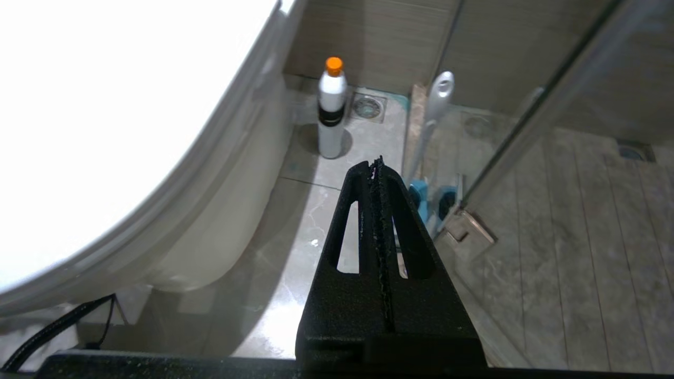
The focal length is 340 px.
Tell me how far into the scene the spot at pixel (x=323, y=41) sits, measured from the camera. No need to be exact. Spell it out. Eight hundred seventy-five millimetres
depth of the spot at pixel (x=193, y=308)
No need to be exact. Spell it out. Six hundred ninety millimetres
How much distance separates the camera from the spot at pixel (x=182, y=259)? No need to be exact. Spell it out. Six hundred one millimetres
